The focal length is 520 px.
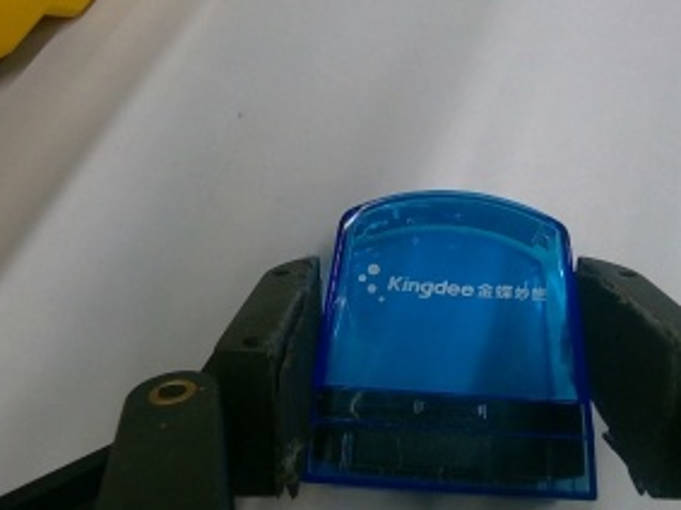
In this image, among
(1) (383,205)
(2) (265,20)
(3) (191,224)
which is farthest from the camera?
(2) (265,20)

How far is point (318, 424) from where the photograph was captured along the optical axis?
0.078m

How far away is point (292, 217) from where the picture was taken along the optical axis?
13.6 centimetres

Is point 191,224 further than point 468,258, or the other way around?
point 191,224

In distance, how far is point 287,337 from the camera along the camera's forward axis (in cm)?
7.4

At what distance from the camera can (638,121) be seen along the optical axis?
137 millimetres

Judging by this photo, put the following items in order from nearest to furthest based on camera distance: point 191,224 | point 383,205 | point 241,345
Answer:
1. point 241,345
2. point 383,205
3. point 191,224

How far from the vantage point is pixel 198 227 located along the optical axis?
138 mm

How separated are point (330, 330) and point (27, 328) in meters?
0.086

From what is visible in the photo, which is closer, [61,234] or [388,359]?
[388,359]

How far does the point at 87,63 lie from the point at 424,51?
99mm

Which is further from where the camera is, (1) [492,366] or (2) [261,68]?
(2) [261,68]

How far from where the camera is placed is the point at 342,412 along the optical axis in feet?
0.254

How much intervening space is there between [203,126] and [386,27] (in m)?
0.063

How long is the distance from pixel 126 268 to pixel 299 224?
0.044 metres

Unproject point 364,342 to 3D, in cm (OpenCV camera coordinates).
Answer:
(0.4, 1.4, 8.2)

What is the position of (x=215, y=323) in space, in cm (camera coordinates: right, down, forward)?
(-2.9, 1.6, 12.7)

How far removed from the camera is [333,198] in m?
0.137

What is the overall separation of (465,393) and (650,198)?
8.8 centimetres

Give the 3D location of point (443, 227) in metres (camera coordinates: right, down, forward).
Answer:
(0.019, -0.005, 0.092)

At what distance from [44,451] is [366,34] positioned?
0.448 feet

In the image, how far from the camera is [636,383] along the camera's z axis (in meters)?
0.072

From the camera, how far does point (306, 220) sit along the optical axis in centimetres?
13.5
